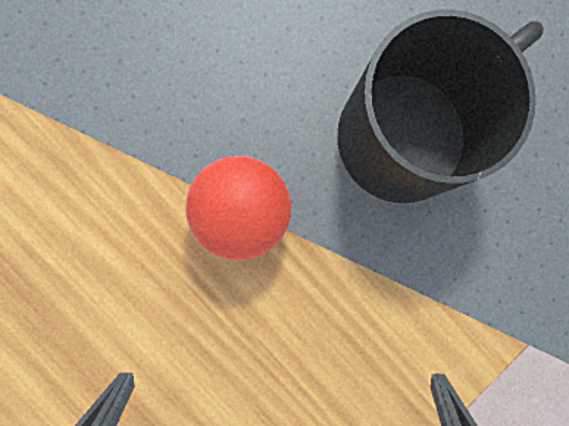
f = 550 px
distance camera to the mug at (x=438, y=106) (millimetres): 335
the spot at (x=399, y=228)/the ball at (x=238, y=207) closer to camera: ball at (x=238, y=207)
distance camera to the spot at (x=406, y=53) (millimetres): 297
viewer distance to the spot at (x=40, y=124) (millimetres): 327
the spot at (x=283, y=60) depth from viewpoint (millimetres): 337
